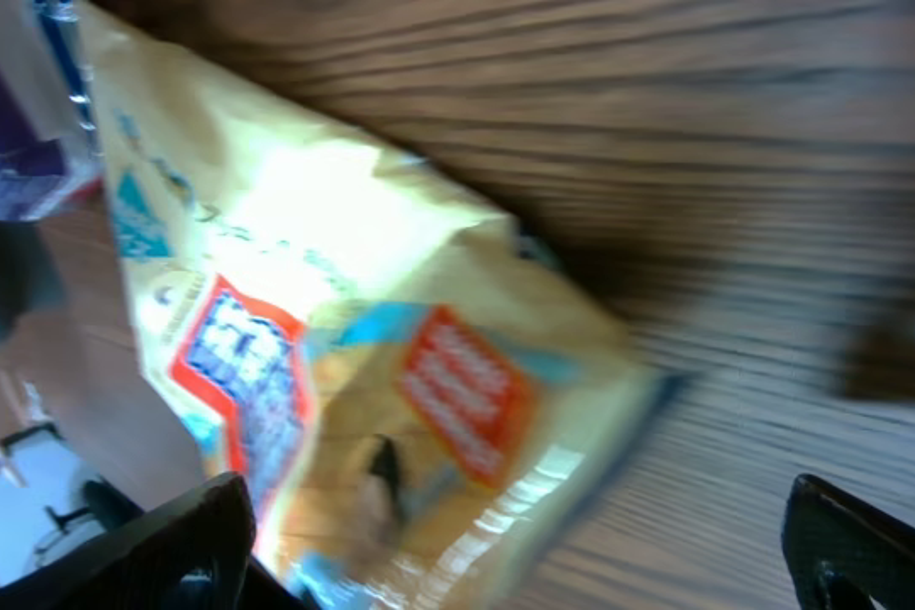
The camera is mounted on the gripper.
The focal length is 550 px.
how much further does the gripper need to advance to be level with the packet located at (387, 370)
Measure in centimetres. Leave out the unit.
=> 3.1
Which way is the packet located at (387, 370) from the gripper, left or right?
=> left
